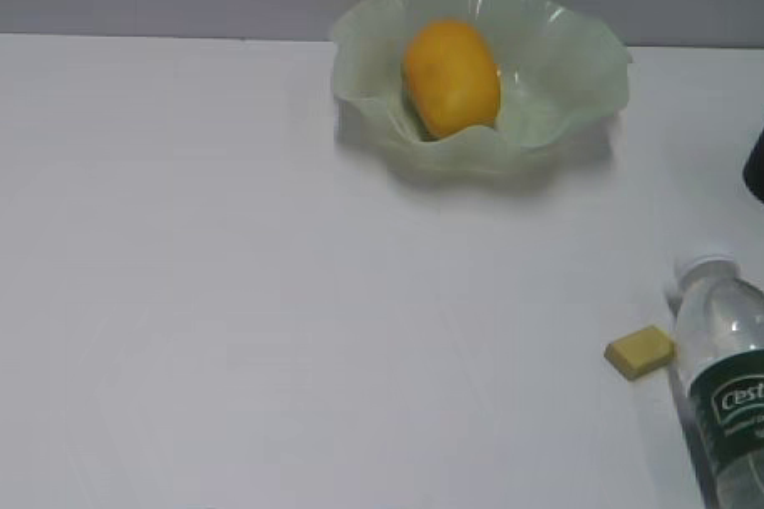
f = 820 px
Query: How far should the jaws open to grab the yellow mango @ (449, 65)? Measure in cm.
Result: 6.4 cm
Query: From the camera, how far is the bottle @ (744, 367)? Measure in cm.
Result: Estimated at 38.7 cm.
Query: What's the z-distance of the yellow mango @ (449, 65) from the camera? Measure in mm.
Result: Roughly 563 mm.
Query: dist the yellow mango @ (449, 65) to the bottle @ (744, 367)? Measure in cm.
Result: That's roughly 28.8 cm.
